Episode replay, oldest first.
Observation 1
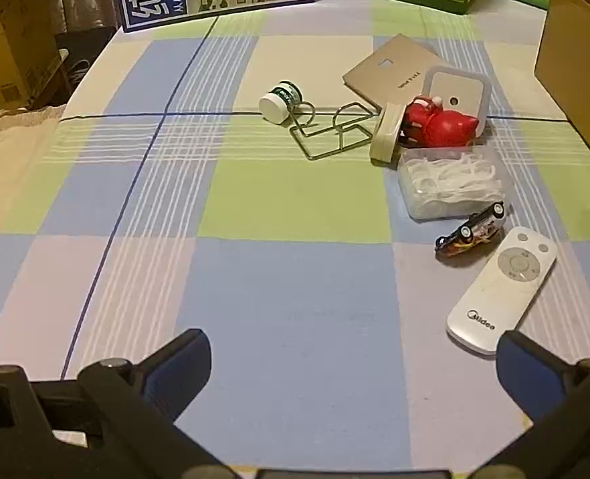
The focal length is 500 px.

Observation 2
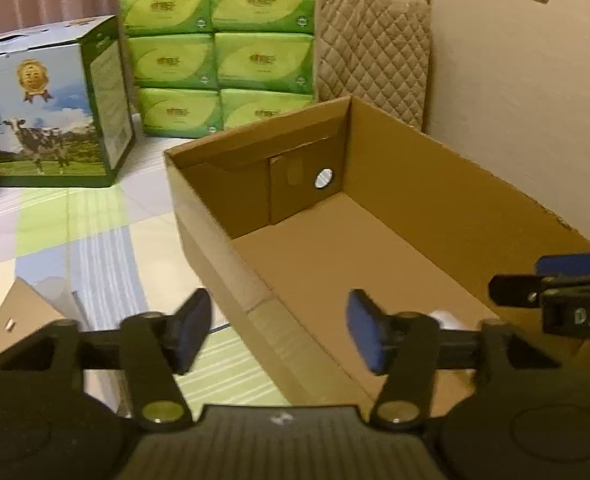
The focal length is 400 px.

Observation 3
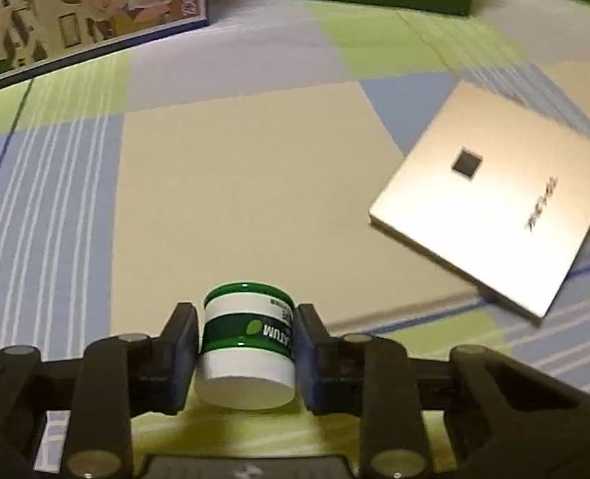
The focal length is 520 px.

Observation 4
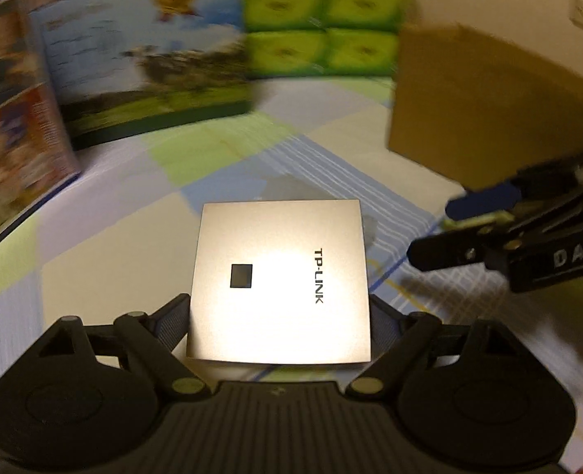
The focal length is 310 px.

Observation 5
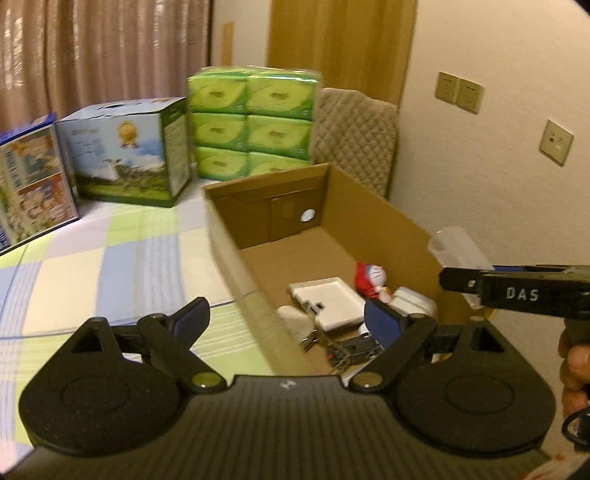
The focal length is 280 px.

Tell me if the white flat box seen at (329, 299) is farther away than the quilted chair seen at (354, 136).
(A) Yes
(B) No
(B)
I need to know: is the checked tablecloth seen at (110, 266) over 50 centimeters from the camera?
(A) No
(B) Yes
(A)
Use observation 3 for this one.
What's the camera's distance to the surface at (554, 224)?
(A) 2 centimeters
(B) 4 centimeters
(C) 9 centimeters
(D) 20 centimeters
(D)
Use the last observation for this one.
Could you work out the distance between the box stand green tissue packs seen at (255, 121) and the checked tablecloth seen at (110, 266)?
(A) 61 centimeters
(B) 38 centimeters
(B)
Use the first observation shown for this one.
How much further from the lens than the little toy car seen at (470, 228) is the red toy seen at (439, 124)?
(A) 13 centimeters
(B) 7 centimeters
(B)
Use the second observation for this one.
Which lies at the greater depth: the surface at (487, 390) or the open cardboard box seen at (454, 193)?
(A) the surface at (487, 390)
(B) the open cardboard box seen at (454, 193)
(B)
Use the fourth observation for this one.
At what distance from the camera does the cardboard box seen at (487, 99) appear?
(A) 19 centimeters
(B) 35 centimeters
(A)
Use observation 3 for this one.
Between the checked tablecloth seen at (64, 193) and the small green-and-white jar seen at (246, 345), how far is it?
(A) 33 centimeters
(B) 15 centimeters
(B)
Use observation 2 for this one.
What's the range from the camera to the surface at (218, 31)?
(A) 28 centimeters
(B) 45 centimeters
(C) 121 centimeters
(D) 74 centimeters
(B)
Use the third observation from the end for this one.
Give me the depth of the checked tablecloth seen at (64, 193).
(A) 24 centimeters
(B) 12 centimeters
(A)
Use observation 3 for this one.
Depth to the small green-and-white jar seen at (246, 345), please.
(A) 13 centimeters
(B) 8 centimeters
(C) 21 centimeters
(A)
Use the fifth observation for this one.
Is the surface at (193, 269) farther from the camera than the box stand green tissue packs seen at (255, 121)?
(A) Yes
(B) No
(B)
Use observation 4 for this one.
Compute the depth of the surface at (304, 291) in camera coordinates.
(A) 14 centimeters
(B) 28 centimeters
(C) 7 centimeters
(A)
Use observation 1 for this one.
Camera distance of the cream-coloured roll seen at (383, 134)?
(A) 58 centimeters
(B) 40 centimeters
(B)
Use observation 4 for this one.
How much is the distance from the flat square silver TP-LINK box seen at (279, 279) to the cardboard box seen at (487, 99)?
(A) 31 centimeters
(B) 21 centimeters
(B)
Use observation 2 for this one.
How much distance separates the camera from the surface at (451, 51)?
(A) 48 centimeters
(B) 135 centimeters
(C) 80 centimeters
(C)
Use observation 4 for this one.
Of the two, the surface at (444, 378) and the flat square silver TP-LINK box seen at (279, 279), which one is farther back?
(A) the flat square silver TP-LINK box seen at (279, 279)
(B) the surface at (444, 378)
(A)
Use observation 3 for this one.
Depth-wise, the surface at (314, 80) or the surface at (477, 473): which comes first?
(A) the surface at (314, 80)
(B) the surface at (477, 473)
(B)
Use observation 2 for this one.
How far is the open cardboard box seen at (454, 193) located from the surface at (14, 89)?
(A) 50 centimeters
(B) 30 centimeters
(A)
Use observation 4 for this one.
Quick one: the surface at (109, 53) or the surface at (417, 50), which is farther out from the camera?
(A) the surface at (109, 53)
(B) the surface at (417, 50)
(A)
